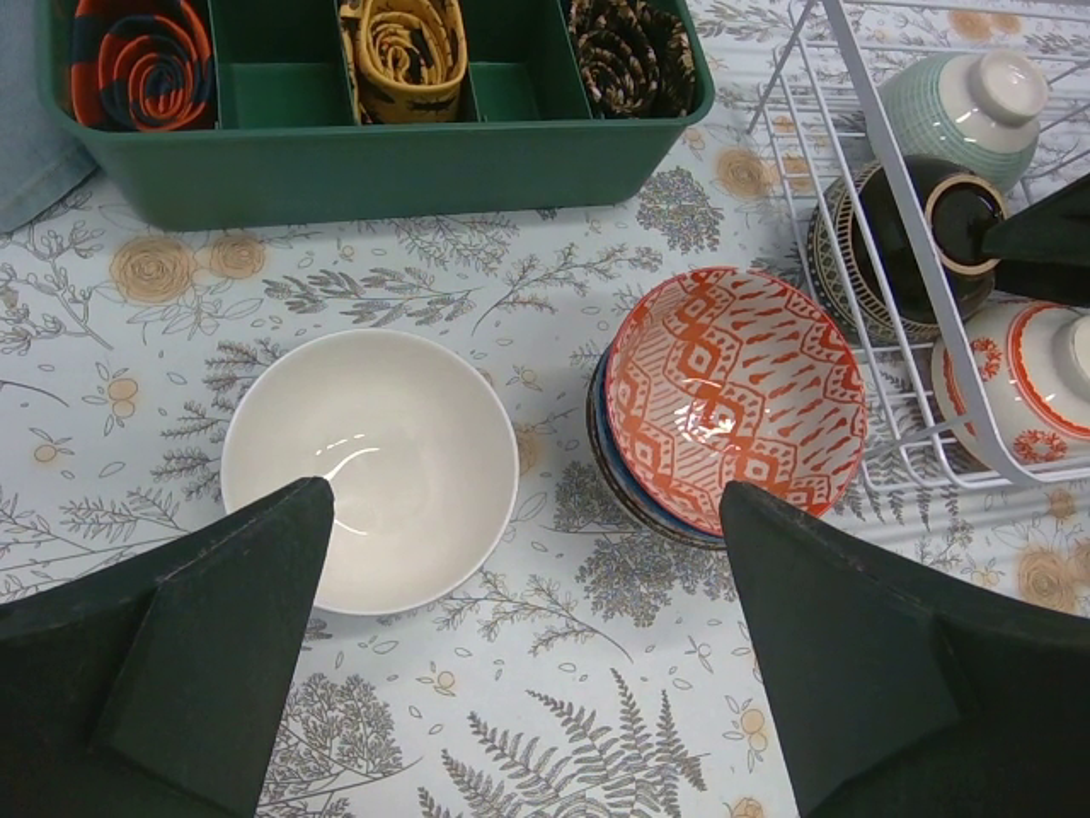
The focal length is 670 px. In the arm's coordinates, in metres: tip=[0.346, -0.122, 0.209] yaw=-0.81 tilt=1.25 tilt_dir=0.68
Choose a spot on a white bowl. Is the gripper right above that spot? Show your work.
White bowl: pixel (384, 404)
Spot straight below the gripper: (452, 570)
Error right in the picture ≈ -0.032 m
Error up in the picture ≈ 0.079 m
Picture right, in the arm's axes = (cos(yaw), sin(yaw)) = (cos(-0.81), sin(-0.81)) = (0.689, -0.724)
Picture up, in the arm's axes = (-sin(yaw), cos(yaw)) = (0.724, 0.689)
Move = error right * picture right + error up * picture up = -0.032 * (0.689, -0.724) + 0.079 * (0.724, 0.689) = (0.035, 0.078) m
Goal = tip + move = (0.346, -0.122) + (0.035, 0.078) = (0.381, -0.044) m
Length of the move = sqrt(0.035^2 + 0.078^2) = 0.085 m
Lined up (within 0.02 m)? 0.085 >= 0.02, so no
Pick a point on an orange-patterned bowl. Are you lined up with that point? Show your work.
Orange-patterned bowl: pixel (733, 379)
Spot straight below the gripper: (452, 570)
Error right in the picture ≈ 0.133 m
Error up in the picture ≈ 0.097 m
Picture right, in the arm's axes = (cos(yaw), sin(yaw)) = (cos(-0.81), sin(-0.81)) = (0.689, -0.724)
Picture up, in the arm's axes = (-sin(yaw), cos(yaw)) = (0.724, 0.689)
Move = error right * picture right + error up * picture up = 0.133 * (0.689, -0.724) + 0.097 * (0.724, 0.689) = (0.162, -0.029) m
Goal = tip + move = (0.346, -0.122) + (0.162, -0.029) = (0.508, -0.151) m
Length of the move = sqrt(0.162^2 + (-0.029)^2) = 0.165 m
Lined up (within 0.02 m)? 0.165 >= 0.02, so no
